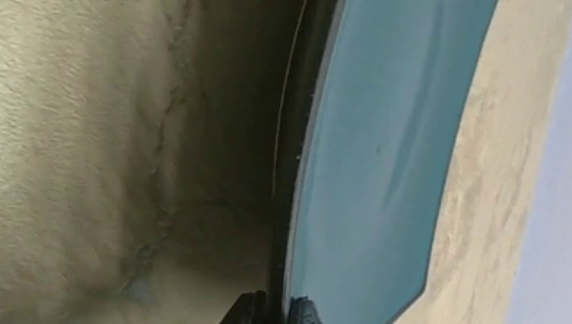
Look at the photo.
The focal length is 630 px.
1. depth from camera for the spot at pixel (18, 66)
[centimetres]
Measured from the camera, the spot at pixel (18, 66) is 10.9 cm away.
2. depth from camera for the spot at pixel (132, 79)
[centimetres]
Measured from the camera, the spot at pixel (132, 79) is 13.2 cm away.
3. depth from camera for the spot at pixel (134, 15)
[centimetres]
Measured from the camera, the spot at pixel (134, 15) is 12.9 cm away.
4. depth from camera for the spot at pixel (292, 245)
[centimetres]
Measured from the camera, the spot at pixel (292, 245) is 11.9 cm away.
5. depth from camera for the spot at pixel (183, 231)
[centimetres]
Measured from the camera, the spot at pixel (183, 231) is 15.9 cm away.
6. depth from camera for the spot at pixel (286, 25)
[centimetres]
Measured from the camera, the spot at pixel (286, 25) is 17.4 cm away.
